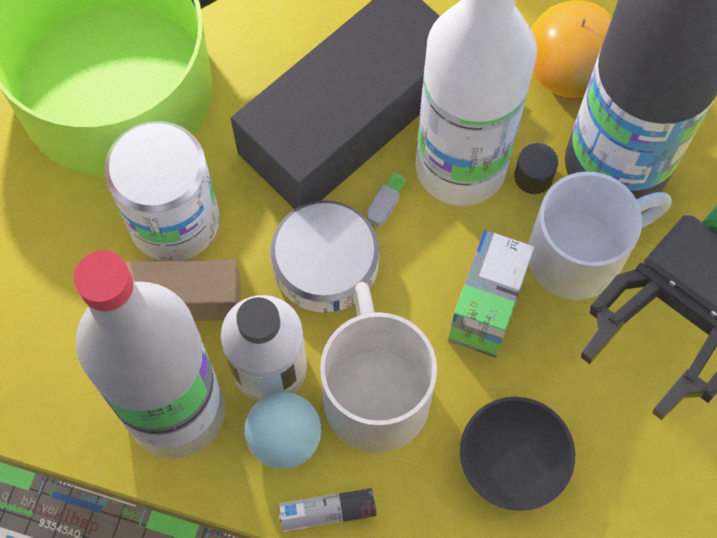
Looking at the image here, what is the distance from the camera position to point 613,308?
100.1 cm

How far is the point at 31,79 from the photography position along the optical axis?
3.504 ft

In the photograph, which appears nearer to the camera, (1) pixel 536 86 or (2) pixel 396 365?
(2) pixel 396 365

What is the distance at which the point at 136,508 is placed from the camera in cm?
158.9

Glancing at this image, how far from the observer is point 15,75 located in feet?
3.45

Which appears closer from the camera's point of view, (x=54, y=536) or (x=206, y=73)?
(x=206, y=73)

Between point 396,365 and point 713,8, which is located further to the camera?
point 396,365

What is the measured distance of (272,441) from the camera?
91.0cm

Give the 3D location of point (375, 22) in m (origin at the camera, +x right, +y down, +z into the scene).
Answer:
(0.014, -0.199, 1.015)

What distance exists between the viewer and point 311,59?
1003 millimetres

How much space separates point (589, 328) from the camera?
3.264 ft

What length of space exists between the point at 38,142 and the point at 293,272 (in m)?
0.24

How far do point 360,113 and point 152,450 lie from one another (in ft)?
1.00

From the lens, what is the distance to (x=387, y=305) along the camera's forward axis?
1002 mm

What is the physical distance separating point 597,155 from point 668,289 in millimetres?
150

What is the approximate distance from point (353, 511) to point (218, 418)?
0.401 feet

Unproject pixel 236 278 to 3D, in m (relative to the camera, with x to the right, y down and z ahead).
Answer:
(-0.094, 0.007, 0.970)

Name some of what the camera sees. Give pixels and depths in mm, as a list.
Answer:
- cap [535,168]: 1010 mm
- box [489,293]: 928 mm
